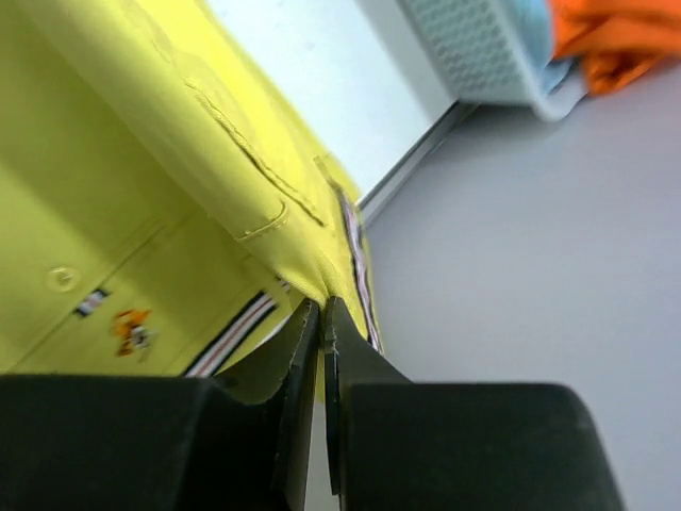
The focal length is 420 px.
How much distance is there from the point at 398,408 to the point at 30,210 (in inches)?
9.49

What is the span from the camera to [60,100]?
0.659 feet

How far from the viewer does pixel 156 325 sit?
0.805ft

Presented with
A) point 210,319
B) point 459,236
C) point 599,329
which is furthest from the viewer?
point 459,236

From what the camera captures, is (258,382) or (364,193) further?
(364,193)

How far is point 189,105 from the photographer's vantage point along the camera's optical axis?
4.41 inches

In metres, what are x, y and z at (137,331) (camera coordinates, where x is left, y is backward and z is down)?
(0.117, -0.239, 0.040)

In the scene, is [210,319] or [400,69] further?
[400,69]

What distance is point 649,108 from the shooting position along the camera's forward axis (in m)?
0.305

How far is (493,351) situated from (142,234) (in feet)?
0.672

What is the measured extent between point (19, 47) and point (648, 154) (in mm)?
357

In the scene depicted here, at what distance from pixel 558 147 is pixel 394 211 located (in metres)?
0.148

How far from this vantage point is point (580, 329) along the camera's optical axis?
20.3cm

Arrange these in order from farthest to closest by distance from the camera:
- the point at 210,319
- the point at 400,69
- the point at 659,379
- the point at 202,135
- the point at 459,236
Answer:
the point at 400,69
the point at 459,236
the point at 210,319
the point at 659,379
the point at 202,135

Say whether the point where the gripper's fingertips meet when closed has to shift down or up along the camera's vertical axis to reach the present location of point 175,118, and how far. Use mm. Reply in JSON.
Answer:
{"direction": "up", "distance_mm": 55}

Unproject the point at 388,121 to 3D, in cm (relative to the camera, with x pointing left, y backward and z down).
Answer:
(-4.4, -37.9, -12.7)

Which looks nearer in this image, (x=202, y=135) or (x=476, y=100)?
(x=202, y=135)

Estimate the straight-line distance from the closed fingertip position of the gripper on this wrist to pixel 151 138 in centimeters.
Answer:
7.7

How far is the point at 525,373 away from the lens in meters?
0.203

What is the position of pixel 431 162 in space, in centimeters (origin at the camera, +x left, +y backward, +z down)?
(-9.6, -44.0, -10.5)

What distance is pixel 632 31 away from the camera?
1.066ft

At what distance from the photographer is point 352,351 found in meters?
0.095

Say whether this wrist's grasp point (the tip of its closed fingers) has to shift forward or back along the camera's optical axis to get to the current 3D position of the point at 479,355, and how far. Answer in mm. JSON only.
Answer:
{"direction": "forward", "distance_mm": 79}

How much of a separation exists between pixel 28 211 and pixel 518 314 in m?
0.264

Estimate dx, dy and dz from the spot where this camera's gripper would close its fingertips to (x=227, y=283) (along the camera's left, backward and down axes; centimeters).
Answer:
(6.6, -11.5, -0.3)

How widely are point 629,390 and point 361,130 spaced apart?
27.4 centimetres

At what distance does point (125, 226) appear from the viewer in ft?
0.755
